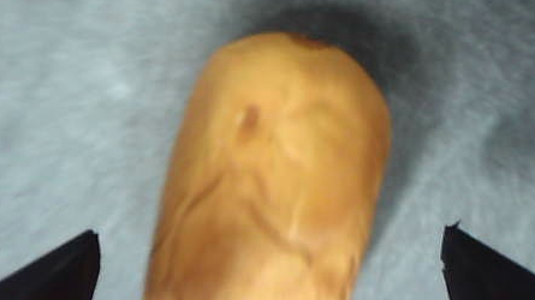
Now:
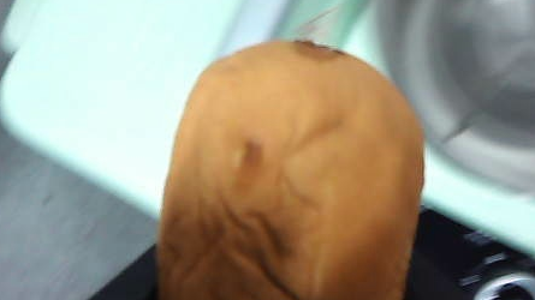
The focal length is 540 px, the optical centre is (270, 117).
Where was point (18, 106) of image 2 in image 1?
out of view
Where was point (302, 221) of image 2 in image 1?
moved
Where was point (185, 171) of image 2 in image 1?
moved
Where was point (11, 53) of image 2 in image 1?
out of view
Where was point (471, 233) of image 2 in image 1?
out of view
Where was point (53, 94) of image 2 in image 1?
out of view
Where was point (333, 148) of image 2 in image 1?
moved
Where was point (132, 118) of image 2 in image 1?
out of view
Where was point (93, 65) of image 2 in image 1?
out of view
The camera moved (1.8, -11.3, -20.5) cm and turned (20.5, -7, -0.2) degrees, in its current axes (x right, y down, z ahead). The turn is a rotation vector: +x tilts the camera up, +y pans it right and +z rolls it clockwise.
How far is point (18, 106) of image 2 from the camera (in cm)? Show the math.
Match in image 1: out of view, so can't triangulate
Depth ≈ 30.7 cm
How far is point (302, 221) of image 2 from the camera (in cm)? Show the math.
Match in image 1: it moved, so can't triangulate
Depth ≈ 7.8 cm
